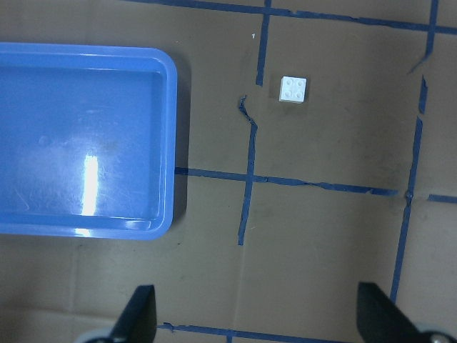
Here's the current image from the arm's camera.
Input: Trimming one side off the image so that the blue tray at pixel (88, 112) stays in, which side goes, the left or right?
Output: right
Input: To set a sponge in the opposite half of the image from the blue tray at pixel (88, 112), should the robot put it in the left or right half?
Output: right
